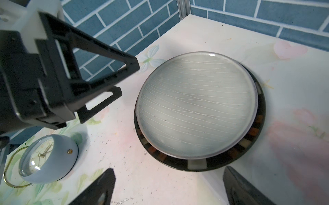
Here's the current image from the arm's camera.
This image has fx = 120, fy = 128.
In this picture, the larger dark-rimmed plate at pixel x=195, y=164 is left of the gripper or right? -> right
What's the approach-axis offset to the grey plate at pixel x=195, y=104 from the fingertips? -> 12.8 centimeters
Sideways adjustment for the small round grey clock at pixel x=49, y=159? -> left: 21.4 centimeters
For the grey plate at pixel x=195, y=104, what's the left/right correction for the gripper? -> right: 5.5 centimeters
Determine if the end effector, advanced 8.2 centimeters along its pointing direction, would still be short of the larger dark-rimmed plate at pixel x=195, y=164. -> no
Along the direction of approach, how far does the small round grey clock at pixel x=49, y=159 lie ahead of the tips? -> 8.9 centimeters
